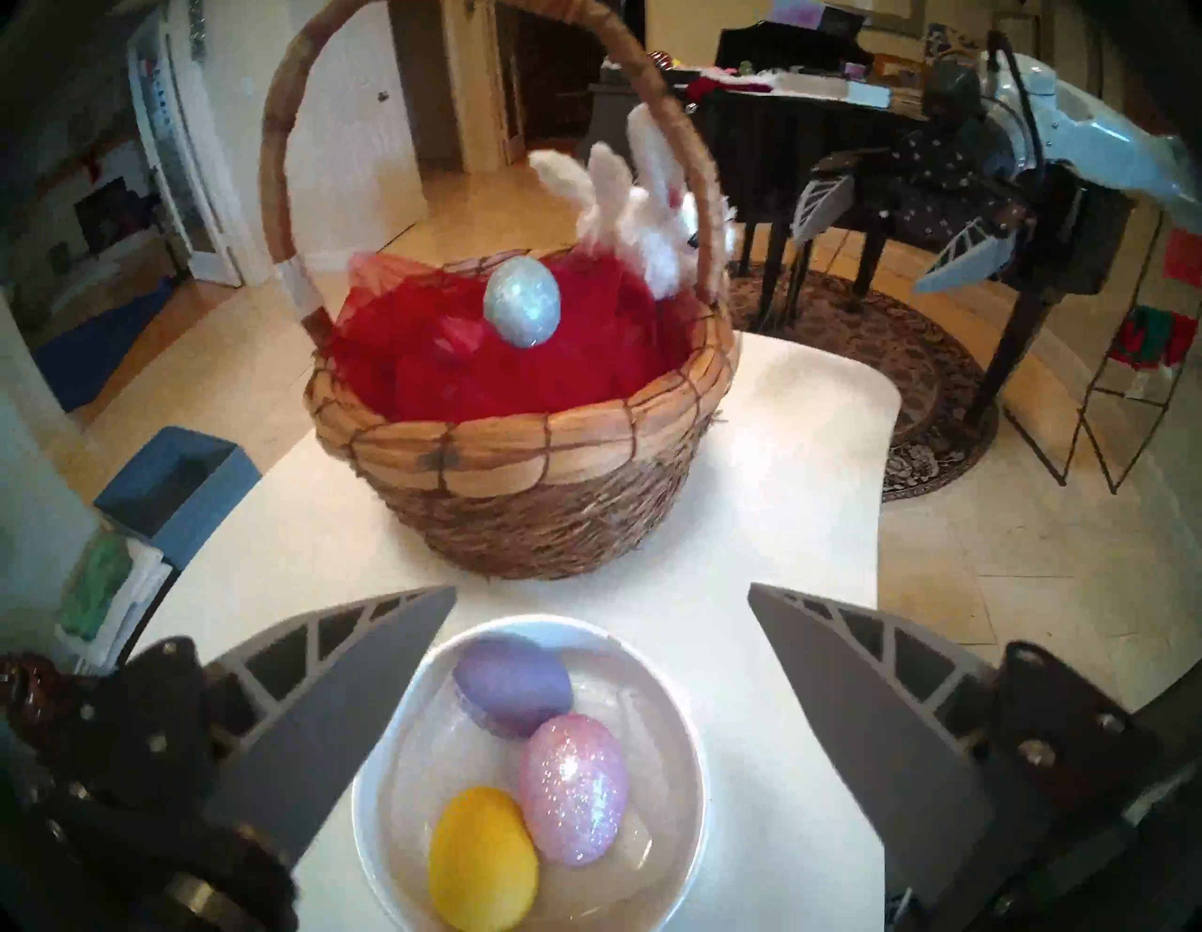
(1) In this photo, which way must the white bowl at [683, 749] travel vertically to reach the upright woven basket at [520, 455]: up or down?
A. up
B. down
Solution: A
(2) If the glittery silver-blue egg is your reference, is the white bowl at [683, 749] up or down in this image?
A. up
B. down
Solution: B
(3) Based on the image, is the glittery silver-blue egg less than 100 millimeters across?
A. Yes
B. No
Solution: A
